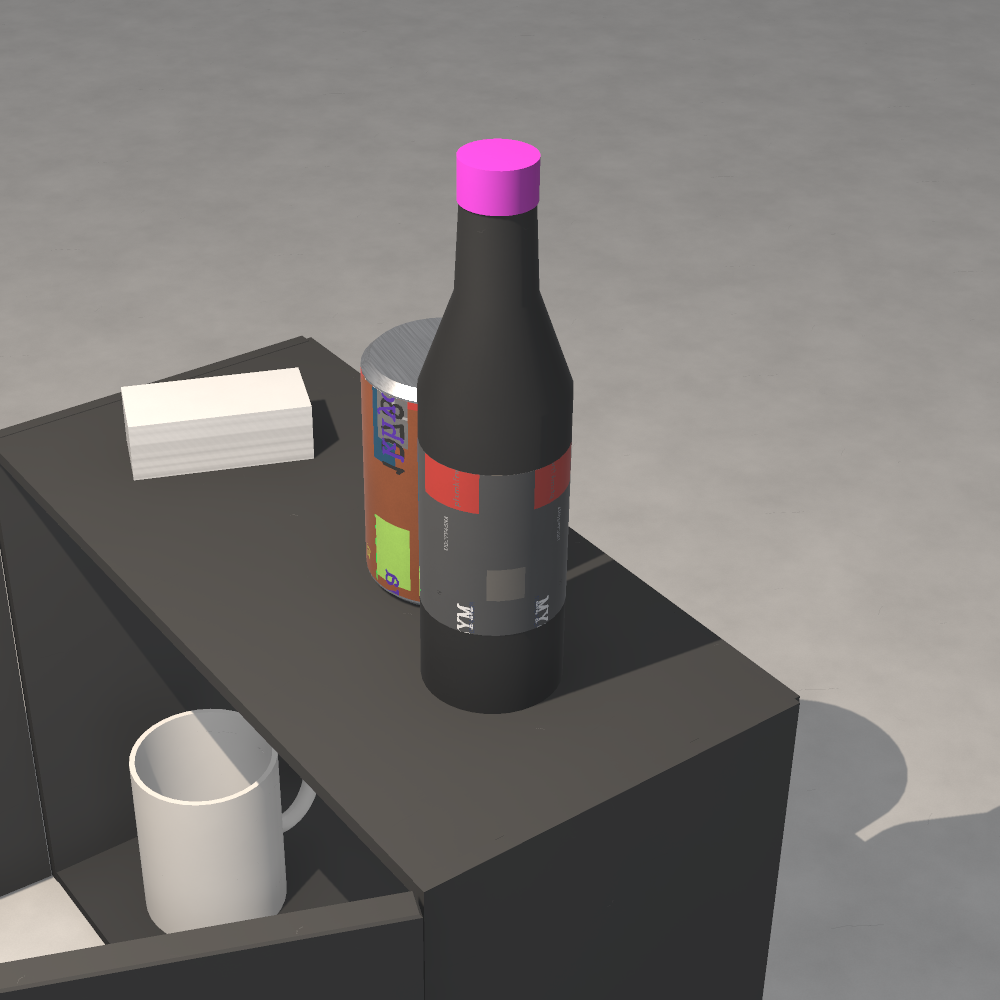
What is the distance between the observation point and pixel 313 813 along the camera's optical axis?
3.768ft

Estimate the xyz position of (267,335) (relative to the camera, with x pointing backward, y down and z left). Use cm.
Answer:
(-168.7, -14.8, 20.9)

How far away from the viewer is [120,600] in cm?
104.0

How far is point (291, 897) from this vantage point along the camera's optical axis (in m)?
1.088

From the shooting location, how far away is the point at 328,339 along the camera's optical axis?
1682 mm

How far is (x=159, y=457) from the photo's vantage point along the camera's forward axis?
911mm

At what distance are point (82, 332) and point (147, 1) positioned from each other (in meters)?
0.936

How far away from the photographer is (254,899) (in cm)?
105.2

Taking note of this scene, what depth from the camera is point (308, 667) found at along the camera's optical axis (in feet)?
2.598

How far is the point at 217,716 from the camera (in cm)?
106.7

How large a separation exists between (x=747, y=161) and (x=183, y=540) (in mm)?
1300

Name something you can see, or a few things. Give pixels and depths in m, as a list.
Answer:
- bottle [494,453]: 0.700 m

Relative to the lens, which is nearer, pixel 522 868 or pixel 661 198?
pixel 522 868

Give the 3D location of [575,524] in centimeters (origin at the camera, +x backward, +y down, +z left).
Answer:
(-143.5, 1.9, -5.8)

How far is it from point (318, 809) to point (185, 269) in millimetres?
789

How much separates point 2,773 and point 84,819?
6.8cm

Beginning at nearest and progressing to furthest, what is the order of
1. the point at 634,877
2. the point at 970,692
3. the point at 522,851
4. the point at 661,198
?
the point at 522,851, the point at 634,877, the point at 970,692, the point at 661,198

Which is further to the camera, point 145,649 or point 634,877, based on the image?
point 145,649
